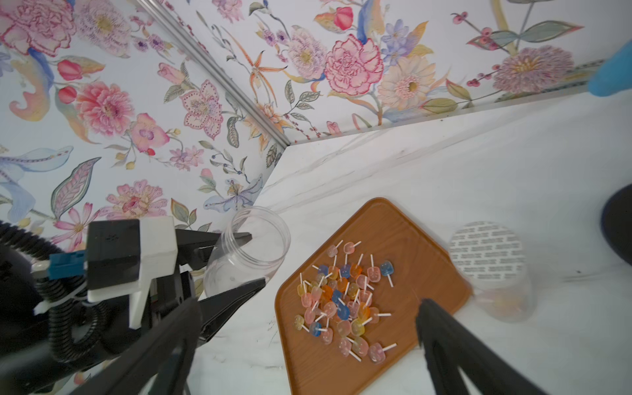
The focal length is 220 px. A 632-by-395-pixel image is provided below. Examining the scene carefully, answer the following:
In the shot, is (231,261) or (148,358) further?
(231,261)

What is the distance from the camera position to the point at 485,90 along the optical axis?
41.1 cm

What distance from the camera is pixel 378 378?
290 mm

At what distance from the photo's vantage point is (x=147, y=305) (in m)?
0.18

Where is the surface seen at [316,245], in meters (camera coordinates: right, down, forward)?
(0.017, 0.117, 0.494)

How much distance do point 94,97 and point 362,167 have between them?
722 millimetres

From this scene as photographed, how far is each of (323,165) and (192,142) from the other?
44.9cm

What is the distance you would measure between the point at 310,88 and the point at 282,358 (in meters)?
0.59

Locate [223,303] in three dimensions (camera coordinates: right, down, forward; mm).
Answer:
(-74, 93, 193)

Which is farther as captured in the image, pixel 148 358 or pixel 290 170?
pixel 290 170

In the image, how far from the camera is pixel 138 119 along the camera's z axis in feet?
2.12

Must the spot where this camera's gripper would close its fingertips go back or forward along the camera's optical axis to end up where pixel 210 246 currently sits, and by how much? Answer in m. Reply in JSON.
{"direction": "forward", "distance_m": 0.134}

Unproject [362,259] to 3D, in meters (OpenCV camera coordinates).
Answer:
(0.096, 0.118, 0.398)

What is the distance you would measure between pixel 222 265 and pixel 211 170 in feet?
2.11

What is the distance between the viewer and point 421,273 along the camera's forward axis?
1.052 feet

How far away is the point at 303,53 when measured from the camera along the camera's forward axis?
1.773 feet

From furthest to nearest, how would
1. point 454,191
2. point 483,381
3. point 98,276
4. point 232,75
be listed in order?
point 232,75 → point 454,191 → point 98,276 → point 483,381

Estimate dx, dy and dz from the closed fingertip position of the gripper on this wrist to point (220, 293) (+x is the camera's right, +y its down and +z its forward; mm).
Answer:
(-85, 41, 115)

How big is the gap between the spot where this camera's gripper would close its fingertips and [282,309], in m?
0.41

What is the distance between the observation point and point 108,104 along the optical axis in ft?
1.98

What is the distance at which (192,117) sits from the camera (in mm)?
740

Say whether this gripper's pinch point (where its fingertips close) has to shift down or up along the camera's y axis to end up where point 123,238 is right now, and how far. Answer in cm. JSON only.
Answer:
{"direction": "up", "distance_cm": 2.3}

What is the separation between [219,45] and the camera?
67.2 cm

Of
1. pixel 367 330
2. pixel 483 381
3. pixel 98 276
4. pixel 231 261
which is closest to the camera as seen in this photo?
pixel 483 381

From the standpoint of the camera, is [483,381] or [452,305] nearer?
[483,381]

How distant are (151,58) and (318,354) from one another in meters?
0.84

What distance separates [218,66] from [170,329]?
2.781 feet
